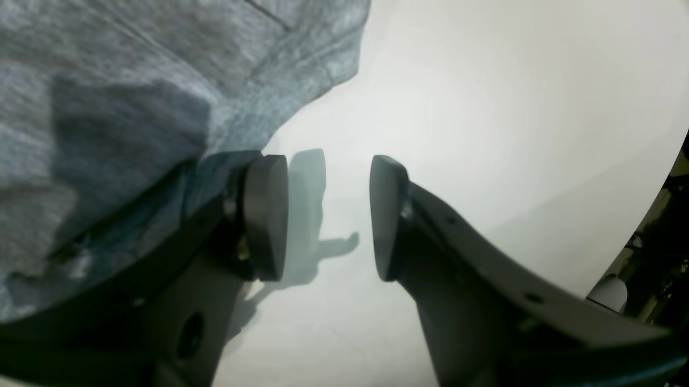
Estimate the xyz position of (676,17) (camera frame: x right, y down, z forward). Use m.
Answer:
(0.250, -0.133, 0.215)

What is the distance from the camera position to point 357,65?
131mm

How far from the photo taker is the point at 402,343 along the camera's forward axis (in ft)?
0.795

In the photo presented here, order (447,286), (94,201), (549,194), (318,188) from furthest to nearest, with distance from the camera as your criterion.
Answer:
(549,194) > (318,188) > (94,201) > (447,286)

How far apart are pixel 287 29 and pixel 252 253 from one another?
7.8 centimetres

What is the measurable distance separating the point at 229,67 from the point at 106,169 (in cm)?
5.1

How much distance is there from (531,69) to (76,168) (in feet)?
0.745

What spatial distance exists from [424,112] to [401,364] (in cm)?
21.3

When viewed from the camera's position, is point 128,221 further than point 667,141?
No

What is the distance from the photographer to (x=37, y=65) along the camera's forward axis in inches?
3.18

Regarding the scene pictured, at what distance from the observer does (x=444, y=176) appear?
0.186 meters

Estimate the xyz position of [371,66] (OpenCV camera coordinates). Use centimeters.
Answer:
(1.3, -6.1, 14.0)

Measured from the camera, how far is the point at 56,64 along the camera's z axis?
0.268 ft

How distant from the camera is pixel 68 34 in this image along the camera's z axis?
7.9cm

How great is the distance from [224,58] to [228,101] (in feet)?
0.048

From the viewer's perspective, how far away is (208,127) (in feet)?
0.342

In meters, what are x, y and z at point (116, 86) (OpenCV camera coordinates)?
(-0.069, -0.032, 0.088)

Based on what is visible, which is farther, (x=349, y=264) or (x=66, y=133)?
(x=349, y=264)

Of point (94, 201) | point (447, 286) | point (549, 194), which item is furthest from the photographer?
point (549, 194)

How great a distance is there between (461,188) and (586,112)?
4.67 inches

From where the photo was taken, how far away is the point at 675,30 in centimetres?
22.1

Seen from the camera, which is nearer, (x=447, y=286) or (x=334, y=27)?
(x=447, y=286)

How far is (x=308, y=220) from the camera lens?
16.1 centimetres
